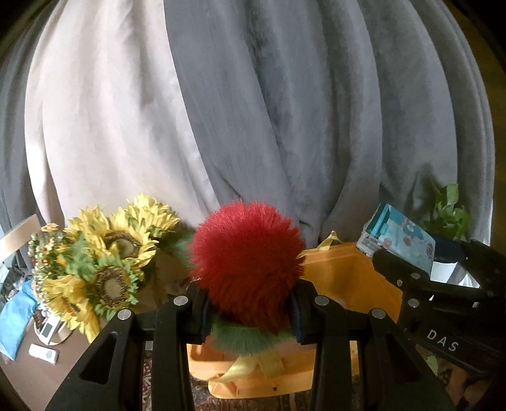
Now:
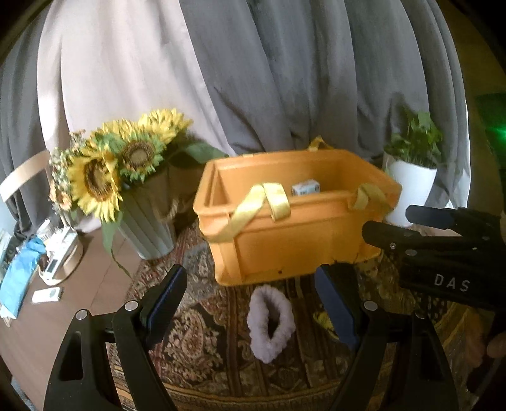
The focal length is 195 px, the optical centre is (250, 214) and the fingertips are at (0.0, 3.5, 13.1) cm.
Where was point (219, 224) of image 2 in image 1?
[209, 375]
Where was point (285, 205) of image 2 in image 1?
[279, 370]
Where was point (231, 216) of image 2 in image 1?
[222, 375]
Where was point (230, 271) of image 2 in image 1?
[223, 387]
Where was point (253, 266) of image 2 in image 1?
[247, 385]
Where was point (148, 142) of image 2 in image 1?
[120, 270]
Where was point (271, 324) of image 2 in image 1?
out of view
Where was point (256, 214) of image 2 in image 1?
[247, 375]
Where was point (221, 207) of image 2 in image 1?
[209, 364]
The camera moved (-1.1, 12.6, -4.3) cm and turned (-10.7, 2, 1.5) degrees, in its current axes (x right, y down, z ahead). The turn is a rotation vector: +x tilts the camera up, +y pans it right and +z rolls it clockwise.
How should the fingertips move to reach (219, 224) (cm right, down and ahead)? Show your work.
Same point in image 1: (209, 375)
Lens distortion: too large to triangulate
Estimated depth ≈ 21.4 cm
Right of the camera = (x − centre x) × depth / focal length = (219 − 250) × 21.4 / 195 = -3.4 cm
Down from the camera = (y − centre y) × depth / focal length = (224 − 214) × 21.4 / 195 = 1.1 cm
From the fingertips = (right, down, depth) − fingertips = (-3.4, 1.1, 21.4) − (0.0, 3.5, 13.1) = (-3.4, -2.4, 8.3) cm
Between the fingers? no
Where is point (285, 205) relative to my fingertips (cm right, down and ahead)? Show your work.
Same point in image 1: (279, 370)
Lens distortion: too large to triangulate
Estimated depth ≈ 20.4 cm
Right of the camera = (x − centre x) × depth / focal length = (285 − 250) × 20.4 / 195 = 3.7 cm
Down from the camera = (y − centre y) × depth / focal length = (205 − 214) × 20.4 / 195 = -0.9 cm
From the fingertips = (right, down, depth) − fingertips = (3.7, -0.9, 20.4) − (0.0, 3.5, 13.1) = (3.7, -4.4, 7.3) cm
Between the fingers? no
